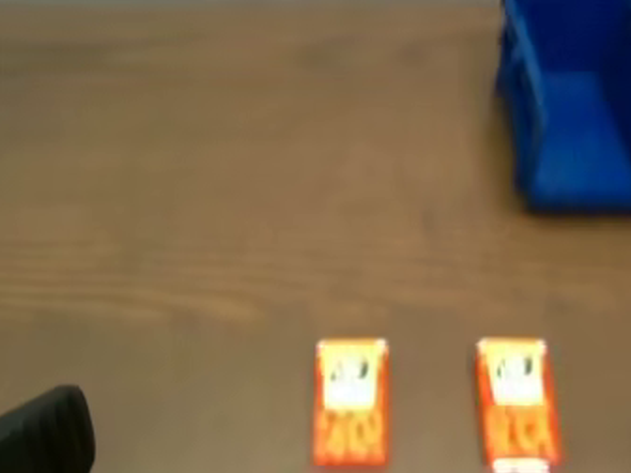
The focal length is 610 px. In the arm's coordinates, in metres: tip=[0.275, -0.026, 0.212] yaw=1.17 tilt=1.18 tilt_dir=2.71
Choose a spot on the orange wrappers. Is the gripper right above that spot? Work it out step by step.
Orange wrappers: at (353, 402)
Going straight down, the gripper lands: below the image
Gap right in the image ≈ -0.009 m
Gap up in the image ≈ 0.092 m
Image right, in the arm's axes = (cos(yaw), sin(yaw)) = (cos(1.17), sin(1.17)) = (0.390, 0.921)
Image up, in the arm's axes = (-sin(yaw), cos(yaw)) = (-0.921, 0.390)
Move = gap right × image right + gap up × image up = -0.009 × (0.390, 0.921) + 0.092 × (-0.921, 0.390) = (-0.088, 0.028) m
New position = tip + move = (0.275, -0.026) + (-0.088, 0.028) = (0.187, 0.002) m
Length of the move = √((-0.088)² + 0.028²) = 0.092 m
Lined up (within 0.02 m)? 0.092 ≥ 0.02, so no
